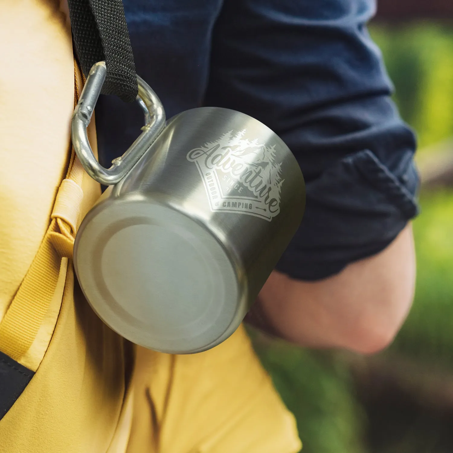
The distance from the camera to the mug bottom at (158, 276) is 12.3 inches.
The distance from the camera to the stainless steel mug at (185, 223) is 11.6 inches.
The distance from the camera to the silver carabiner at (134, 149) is 12.4 inches.
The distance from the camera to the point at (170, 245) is 11.9 inches.
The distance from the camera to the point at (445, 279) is 17.8 inches.
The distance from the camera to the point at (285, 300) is 17.4 inches.
